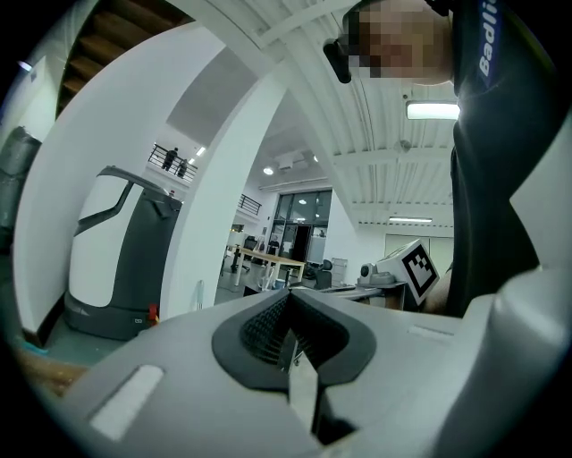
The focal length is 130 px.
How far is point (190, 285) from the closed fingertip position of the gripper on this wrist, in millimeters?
560

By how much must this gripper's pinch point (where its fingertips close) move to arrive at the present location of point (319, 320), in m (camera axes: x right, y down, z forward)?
(0.012, 0.007, -0.039)

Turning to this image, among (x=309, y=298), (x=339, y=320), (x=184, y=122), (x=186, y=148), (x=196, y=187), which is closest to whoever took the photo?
(x=339, y=320)

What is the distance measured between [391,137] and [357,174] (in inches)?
40.23

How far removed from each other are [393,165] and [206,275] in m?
2.77

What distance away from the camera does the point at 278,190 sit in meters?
7.16

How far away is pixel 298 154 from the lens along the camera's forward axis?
519.1 centimetres

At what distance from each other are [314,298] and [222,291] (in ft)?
8.22

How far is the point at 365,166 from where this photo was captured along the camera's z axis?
6.837 ft

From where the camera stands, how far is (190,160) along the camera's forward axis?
4776 mm

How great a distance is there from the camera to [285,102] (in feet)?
3.66

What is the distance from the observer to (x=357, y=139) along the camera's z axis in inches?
63.90

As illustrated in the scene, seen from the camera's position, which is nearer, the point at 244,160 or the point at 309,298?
the point at 309,298

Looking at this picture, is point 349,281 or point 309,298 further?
point 349,281

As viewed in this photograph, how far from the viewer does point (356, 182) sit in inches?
102.95

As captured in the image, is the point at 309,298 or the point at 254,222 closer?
the point at 309,298

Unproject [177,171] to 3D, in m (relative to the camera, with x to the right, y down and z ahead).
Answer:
(-4.573, -2.176, 4.462)

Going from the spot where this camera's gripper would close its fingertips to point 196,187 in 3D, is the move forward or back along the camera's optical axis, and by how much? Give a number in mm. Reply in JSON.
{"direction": "forward", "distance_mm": 377}

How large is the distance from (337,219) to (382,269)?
5.74 metres

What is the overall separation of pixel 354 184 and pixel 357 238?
9.583 feet

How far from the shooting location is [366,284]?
0.17m

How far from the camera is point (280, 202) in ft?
23.63

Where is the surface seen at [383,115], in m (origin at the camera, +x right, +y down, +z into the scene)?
(1.141, -1.278, 1.126)

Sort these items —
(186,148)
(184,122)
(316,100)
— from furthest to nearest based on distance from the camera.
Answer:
(186,148)
(184,122)
(316,100)

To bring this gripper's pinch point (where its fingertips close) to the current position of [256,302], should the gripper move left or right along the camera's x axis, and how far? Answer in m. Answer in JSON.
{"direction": "left", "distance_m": 0.029}

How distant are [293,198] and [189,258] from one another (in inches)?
270.63

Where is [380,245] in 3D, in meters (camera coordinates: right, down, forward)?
(3.448, 0.818, 4.391)
